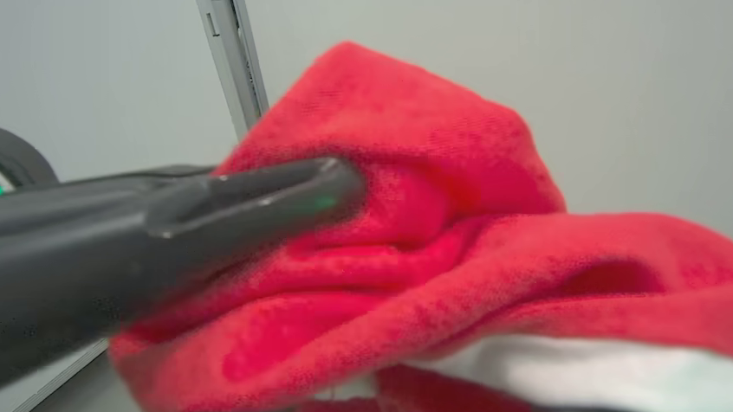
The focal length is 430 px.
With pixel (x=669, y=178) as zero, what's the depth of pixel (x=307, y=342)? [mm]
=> -471 mm
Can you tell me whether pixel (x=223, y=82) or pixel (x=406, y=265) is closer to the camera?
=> pixel (x=406, y=265)
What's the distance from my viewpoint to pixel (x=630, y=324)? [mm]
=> 62 mm
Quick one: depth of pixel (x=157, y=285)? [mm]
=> 68 mm
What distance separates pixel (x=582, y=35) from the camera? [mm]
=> 511 mm
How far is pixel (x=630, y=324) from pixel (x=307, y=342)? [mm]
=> 51 mm
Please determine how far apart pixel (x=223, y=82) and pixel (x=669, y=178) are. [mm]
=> 700 mm
